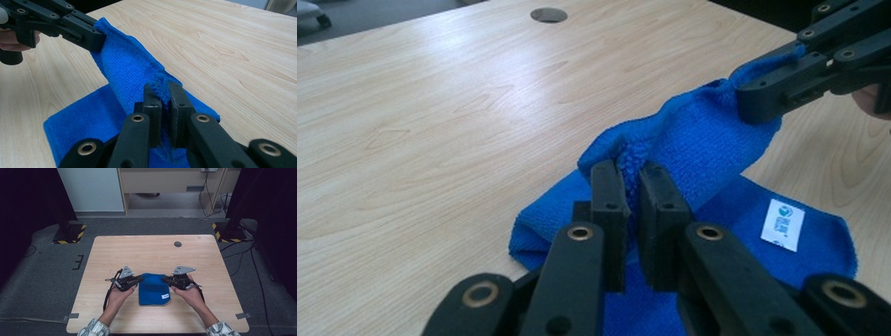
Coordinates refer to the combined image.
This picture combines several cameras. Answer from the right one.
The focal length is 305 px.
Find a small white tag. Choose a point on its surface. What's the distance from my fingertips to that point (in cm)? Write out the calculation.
Where the fingertips would meet: pixel (620, 188), depth ≈ 11.4 cm
Small white tag: pixel (783, 225), depth ≈ 20.4 cm
Forward = object depth − fingertip depth = 20.4 − 11.4 = 9.0 cm
Right of the fingertips ≈ 11.8 cm
Down from the fingertips ≈ 3.1 cm
Straight-line distance = √(forward² + right² + down²) = √(9.0² + 11.8² + 3.1²) = 15.2 cm
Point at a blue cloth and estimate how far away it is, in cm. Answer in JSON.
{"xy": [690, 147], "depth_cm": 12.0}
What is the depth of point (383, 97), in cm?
26.5
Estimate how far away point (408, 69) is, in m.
0.296
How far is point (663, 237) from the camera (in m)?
0.076
